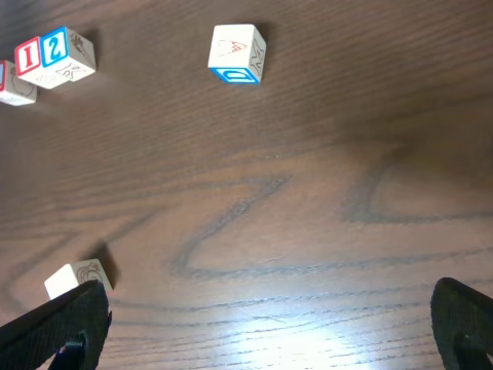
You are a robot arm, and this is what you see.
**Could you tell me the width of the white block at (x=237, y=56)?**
4 cm or so.

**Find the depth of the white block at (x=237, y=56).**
Depth: 22 cm.

